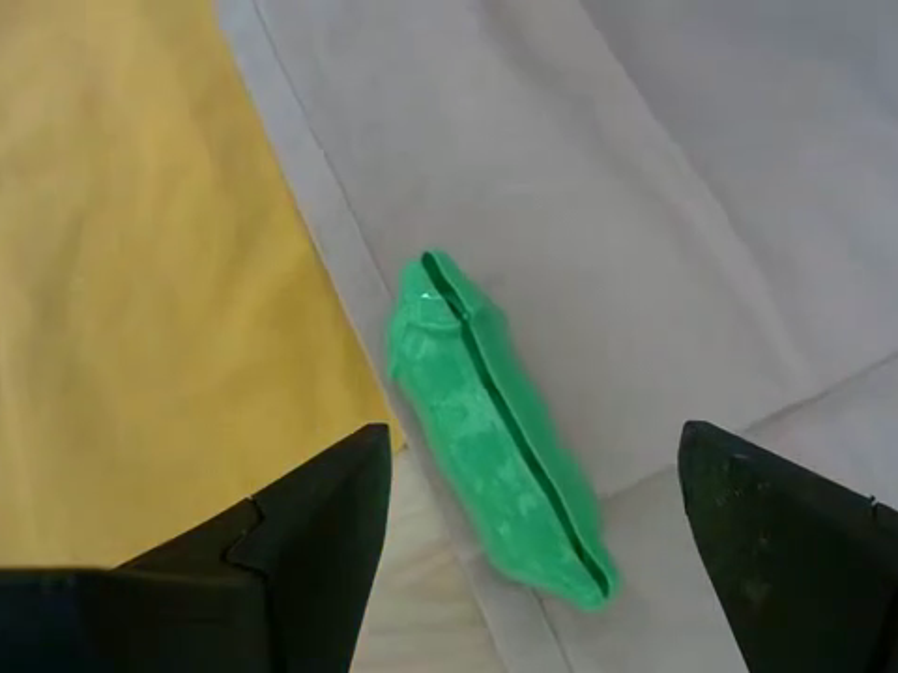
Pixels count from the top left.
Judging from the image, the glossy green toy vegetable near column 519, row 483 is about 9 centimeters long.
